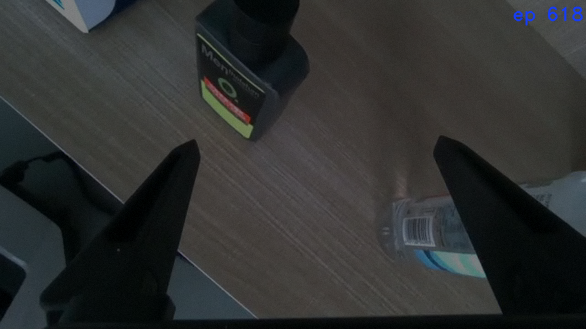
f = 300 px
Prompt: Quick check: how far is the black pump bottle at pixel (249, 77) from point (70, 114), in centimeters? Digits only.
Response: 15.5

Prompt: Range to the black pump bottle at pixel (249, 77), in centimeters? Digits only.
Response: 16.9

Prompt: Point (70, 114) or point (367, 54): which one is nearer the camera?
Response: point (70, 114)

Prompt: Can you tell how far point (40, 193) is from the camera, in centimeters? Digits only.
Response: 74.2

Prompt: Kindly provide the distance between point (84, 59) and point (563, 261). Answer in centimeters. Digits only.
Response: 29.9

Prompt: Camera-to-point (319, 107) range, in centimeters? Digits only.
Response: 28.3

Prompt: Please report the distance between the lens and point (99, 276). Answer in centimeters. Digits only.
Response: 6.4

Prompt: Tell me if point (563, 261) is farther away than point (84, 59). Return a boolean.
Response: false

